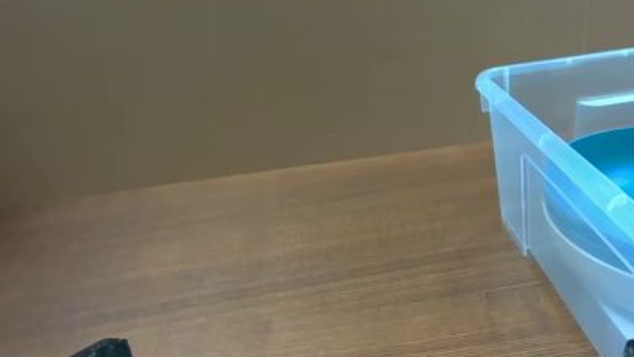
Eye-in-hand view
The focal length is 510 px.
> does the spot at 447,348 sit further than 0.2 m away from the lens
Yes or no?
Yes.
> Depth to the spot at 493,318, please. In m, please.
0.340 m.
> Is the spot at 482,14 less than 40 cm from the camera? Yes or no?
No.
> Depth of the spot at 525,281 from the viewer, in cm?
36.5 cm.
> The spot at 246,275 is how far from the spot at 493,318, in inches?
8.3 in.
